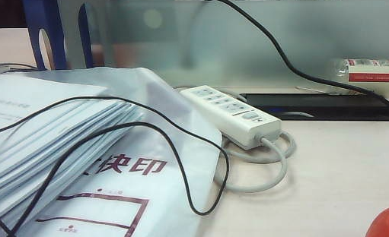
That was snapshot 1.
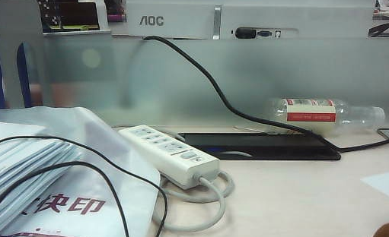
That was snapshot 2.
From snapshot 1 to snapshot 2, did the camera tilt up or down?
up

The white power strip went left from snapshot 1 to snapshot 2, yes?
yes

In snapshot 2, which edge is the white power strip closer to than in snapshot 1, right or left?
left

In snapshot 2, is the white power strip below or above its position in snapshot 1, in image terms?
below

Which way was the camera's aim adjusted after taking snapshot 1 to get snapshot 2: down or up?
up

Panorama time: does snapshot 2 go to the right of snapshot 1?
yes

